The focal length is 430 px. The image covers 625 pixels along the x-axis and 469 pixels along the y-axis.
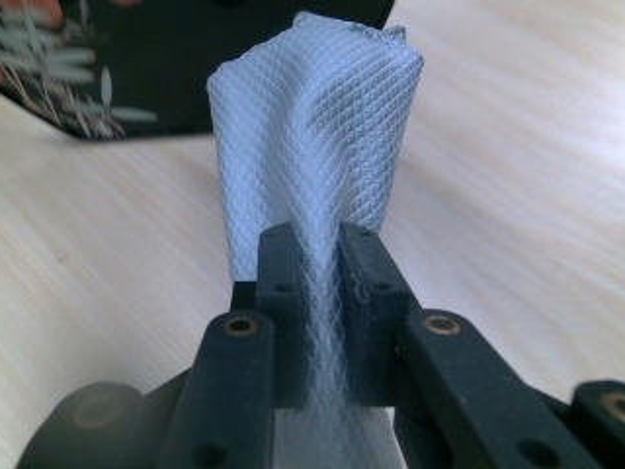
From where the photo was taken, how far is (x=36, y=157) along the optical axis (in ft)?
0.650

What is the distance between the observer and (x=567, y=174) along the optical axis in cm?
21.0

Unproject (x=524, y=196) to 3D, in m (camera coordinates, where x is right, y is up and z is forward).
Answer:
(0.097, 0.018, 0.204)

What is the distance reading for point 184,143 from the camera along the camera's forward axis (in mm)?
205

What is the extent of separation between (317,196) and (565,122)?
18.1 centimetres

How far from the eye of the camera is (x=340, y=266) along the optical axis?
0.094 metres

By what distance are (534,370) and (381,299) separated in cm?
13.1

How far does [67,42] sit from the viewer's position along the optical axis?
0.156 meters

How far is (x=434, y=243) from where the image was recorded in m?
0.193

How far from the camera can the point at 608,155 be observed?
0.215m

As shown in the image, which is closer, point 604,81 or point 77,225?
point 77,225

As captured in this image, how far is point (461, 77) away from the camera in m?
0.229

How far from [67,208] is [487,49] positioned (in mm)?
231

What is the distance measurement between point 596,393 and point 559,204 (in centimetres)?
16.7

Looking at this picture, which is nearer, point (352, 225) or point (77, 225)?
point (352, 225)

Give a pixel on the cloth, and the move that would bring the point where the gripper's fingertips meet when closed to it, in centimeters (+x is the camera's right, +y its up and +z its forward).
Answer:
(317, 126), offset (0.2, 3.3, -0.9)

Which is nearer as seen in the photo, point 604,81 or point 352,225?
point 352,225

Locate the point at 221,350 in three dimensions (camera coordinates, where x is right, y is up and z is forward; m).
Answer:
(-0.014, -0.017, 0.063)
